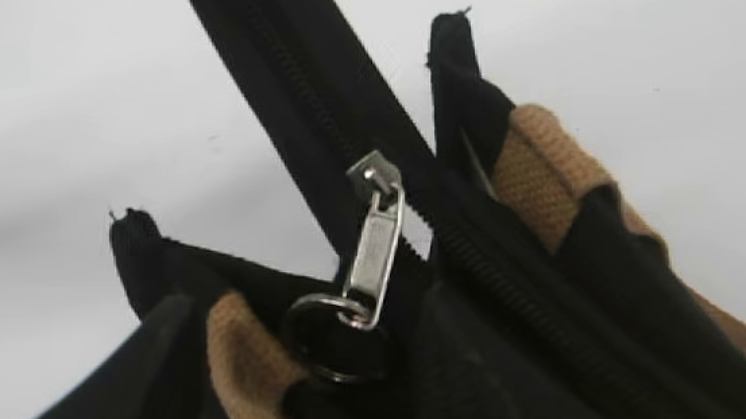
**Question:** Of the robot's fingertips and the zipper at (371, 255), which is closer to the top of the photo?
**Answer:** The zipper at (371, 255).

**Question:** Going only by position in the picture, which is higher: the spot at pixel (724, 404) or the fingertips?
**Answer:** The fingertips.

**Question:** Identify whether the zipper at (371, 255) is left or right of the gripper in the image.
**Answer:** Right.

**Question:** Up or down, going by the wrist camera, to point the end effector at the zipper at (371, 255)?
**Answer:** Up.

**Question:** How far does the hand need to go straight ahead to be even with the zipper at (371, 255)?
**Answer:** 0.3 inches.

